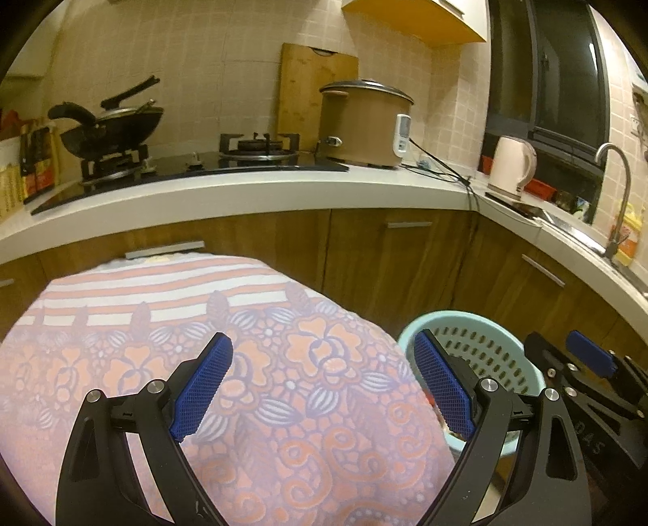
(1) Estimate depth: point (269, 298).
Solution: 294 millimeters
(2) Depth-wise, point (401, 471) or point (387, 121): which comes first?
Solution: point (401, 471)
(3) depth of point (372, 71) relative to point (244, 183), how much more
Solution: 464 millimeters
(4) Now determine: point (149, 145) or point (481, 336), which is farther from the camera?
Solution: point (149, 145)
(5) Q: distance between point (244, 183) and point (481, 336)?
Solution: 484 millimeters
